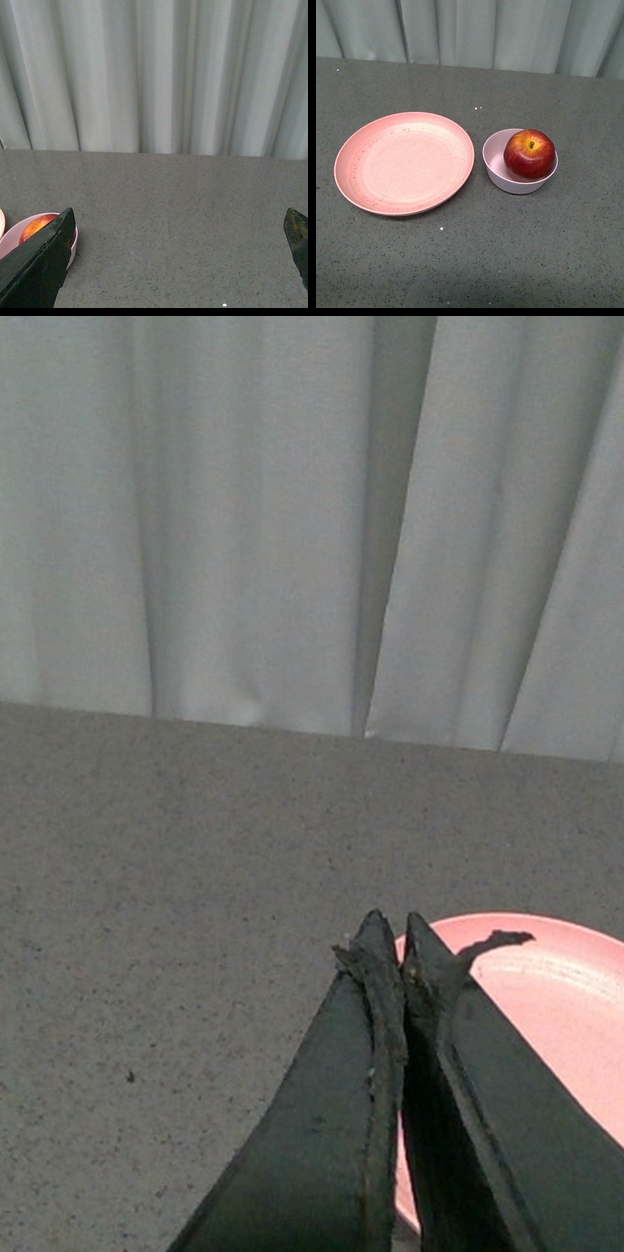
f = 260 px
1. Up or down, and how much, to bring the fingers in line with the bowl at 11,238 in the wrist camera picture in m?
0.252 m down
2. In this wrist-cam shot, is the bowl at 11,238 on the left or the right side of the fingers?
left
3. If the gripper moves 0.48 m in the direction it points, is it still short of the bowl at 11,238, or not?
no
